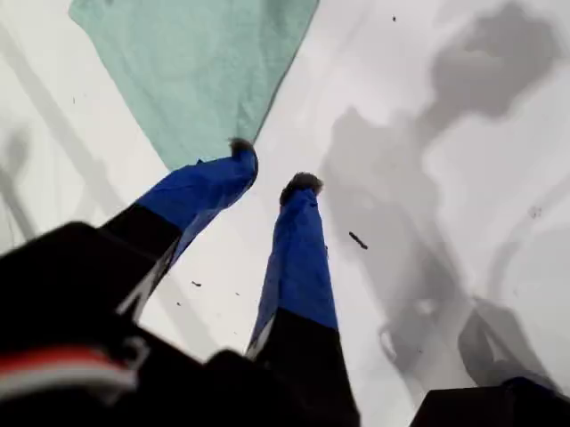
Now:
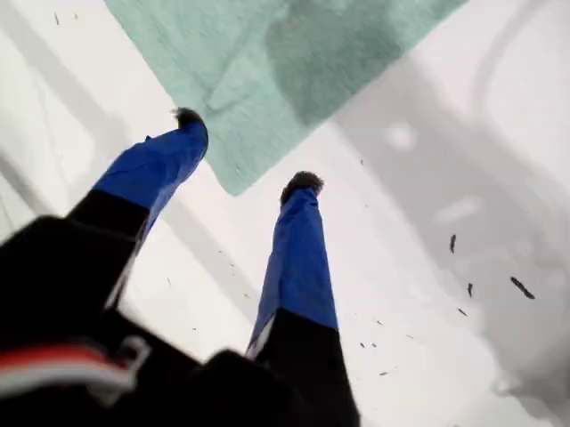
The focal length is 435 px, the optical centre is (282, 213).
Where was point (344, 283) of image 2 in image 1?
[246, 269]
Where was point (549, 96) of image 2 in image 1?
[350, 91]
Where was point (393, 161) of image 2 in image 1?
[272, 152]
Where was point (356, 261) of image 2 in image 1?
[254, 244]
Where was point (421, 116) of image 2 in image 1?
[286, 116]
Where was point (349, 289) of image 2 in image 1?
[250, 274]
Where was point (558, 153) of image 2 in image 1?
[362, 128]
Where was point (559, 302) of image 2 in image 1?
[387, 252]
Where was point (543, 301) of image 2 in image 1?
[377, 253]
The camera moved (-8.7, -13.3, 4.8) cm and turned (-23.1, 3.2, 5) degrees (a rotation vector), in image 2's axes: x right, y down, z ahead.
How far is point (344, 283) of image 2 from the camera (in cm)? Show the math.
Match in image 1: (246, 269)
Lens distortion: small
Corrected for the turn = (246, 269) rotated by (23.1, -3.2, -5) degrees = (217, 94)
Shift in y = 94 - 283 = -189 px
Pixels from centre = 94 - 213 = -119 px
Depth = (focal length * move down - pixels from centre * move ahead) / shift = (435 * (-13.3) - (-119) * 4.8) / (-189) = (-5785.5 - (-571.2)) / (-189) = -5214.3 / (-189) = 27.6 cm
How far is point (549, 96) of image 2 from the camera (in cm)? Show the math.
Match in image 1: (350, 91)
Lens distortion: small
Corrected for the turn = (350, 91) rotated by (23.1, -3.2, -5) degrees = (316, -140)
Shift in y = -140 - 96 = -236 px
Pixels from centre = -140 - 213 = -353 px
Depth = (focal length * move down - pixels from centre * move ahead) / shift = (435 * (-13.3) - (-353) * 4.8) / (-236) = (-5785.5 - (-1694.4)) / (-236) = -4091.1 / (-236) = 17.3 cm
